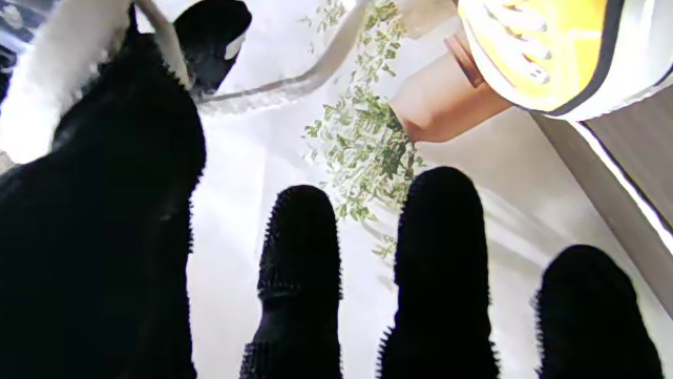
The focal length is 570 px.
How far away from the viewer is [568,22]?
14.4 cm

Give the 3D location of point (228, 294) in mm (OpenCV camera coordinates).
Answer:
(-113, 107, 588)

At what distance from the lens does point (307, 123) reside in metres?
0.59

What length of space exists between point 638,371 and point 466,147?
17.01 inches

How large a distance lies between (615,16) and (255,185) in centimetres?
48.9

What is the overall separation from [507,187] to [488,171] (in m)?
0.02

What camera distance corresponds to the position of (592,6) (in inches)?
5.22

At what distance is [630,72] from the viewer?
0.16 meters

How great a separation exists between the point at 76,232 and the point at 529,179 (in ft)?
1.57

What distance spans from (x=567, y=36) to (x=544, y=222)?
0.36 m

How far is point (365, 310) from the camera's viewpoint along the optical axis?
1.769ft

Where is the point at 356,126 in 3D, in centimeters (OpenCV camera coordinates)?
(1.8, -6.3, 57.3)

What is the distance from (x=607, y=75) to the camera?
16.2 cm

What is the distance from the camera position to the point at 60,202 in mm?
61

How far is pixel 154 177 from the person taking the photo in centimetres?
6.9

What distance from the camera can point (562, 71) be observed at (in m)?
0.17

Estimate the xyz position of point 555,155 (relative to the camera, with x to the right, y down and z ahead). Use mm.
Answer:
(181, -29, 494)
